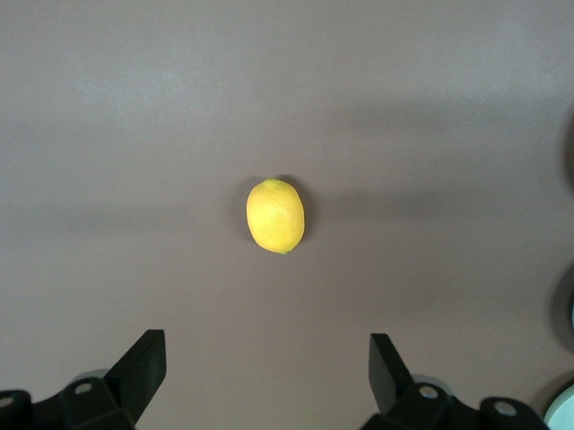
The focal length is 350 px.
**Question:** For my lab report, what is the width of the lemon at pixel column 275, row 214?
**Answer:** Around 2.4 inches.

